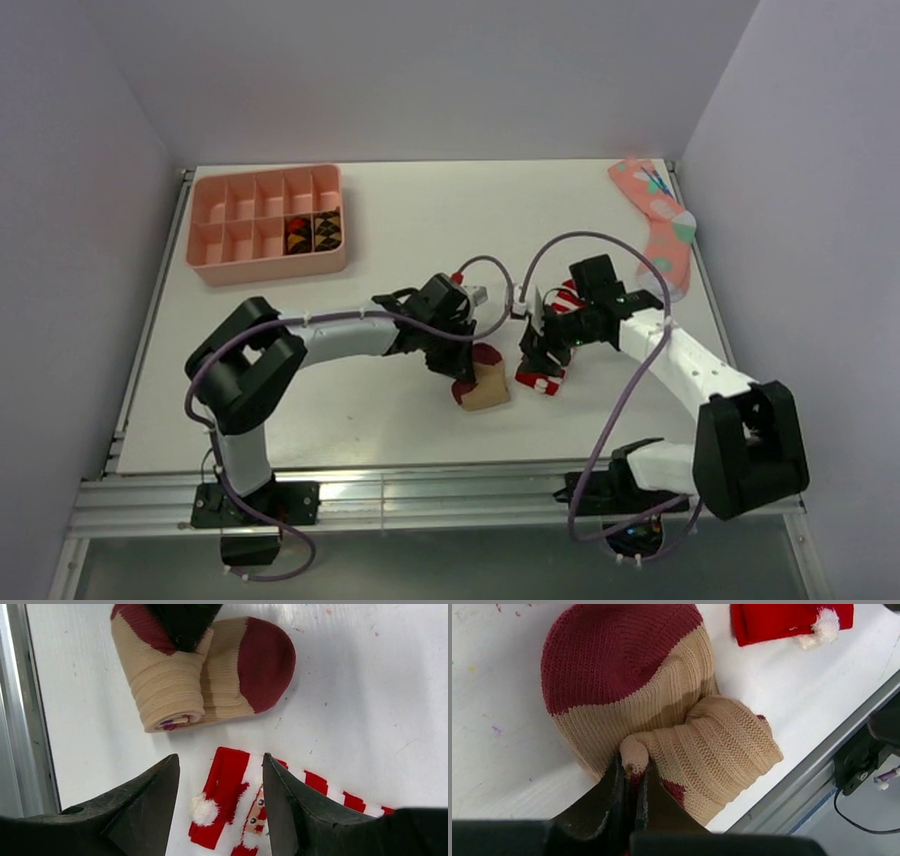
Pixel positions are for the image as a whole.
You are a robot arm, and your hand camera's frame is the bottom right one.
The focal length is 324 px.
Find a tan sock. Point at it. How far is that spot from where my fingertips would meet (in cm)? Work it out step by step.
Where the fingertips would meet: at (637, 766), depth ~ 14.9 cm
Tan sock: at (660, 693), depth ~ 14.3 cm
Forward = object depth - fingertip depth = 14.3 - 14.9 = -0.6 cm
Right of the fingertips ~ 1.0 cm
Down from the fingertips ~ -3.3 cm
Straight-line distance = sqrt(forward**2 + right**2 + down**2) = sqrt((-0.6)**2 + 1.0**2 + (-3.3)**2) = 3.5 cm
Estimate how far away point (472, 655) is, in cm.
11.4
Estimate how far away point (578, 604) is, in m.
0.107
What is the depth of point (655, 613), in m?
0.124
